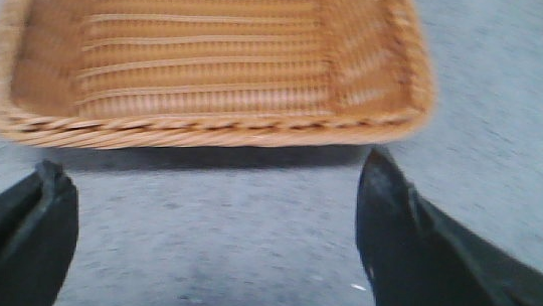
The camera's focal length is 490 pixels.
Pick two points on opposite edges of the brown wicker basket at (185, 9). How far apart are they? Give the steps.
Physical span ≈ 24.3 cm
Edge pixels: (2, 11), (413, 11)
Span in the image = 413 − 2 = 411 px
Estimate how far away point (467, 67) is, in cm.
37.1
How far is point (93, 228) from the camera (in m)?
0.283
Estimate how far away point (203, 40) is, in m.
0.346
